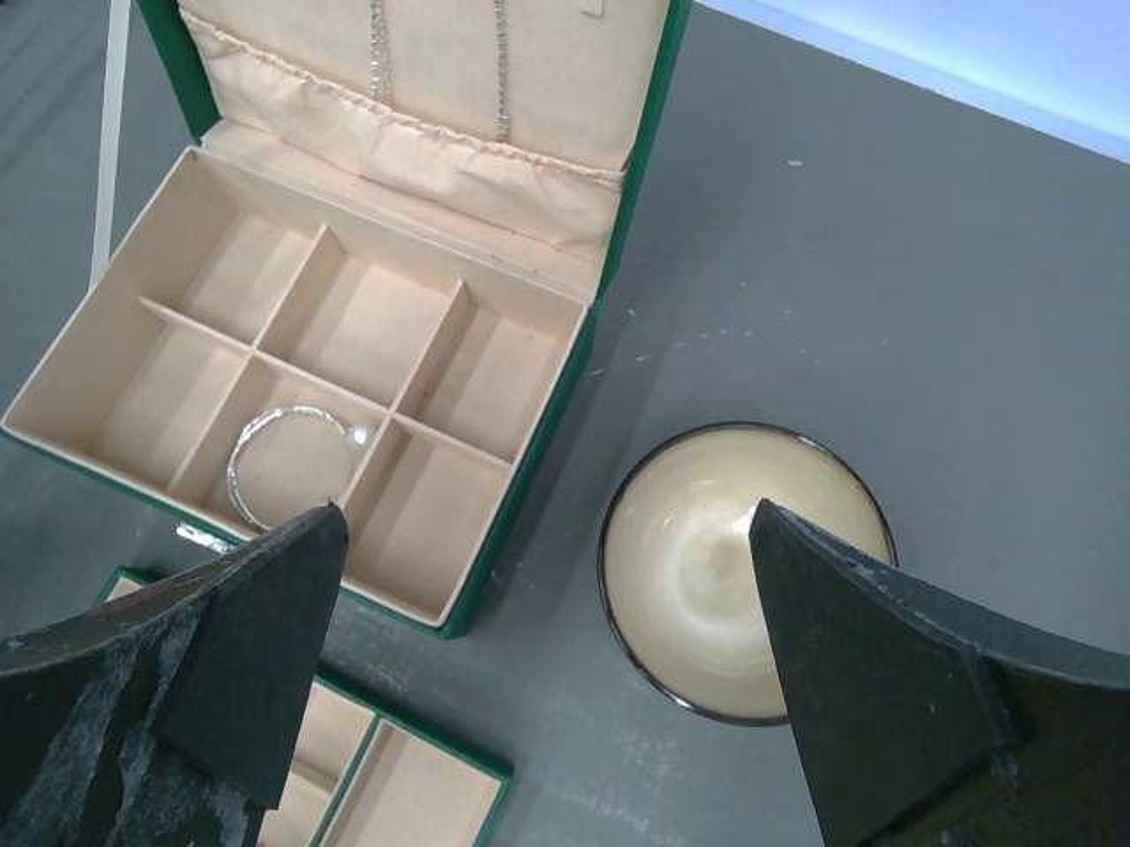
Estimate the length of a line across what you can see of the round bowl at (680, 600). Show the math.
Real span ≈ 12.8 cm
Edges: (649, 681), (813, 443)
Apparent span = √((813 − 649)² + (681 − 443)²) = 289 px
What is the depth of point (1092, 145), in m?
0.440
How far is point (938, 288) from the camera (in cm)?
40.9
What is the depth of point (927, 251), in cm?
41.5
